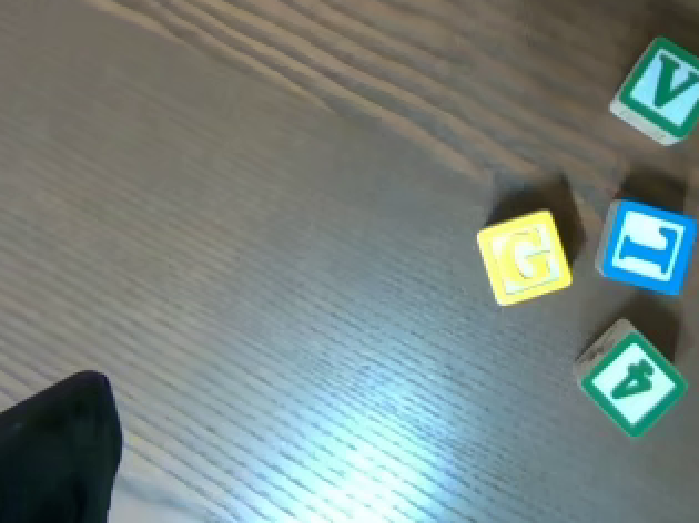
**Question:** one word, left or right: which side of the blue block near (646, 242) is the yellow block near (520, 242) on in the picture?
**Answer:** left

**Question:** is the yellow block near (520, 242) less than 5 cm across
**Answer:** yes

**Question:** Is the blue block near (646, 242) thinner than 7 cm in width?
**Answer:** yes

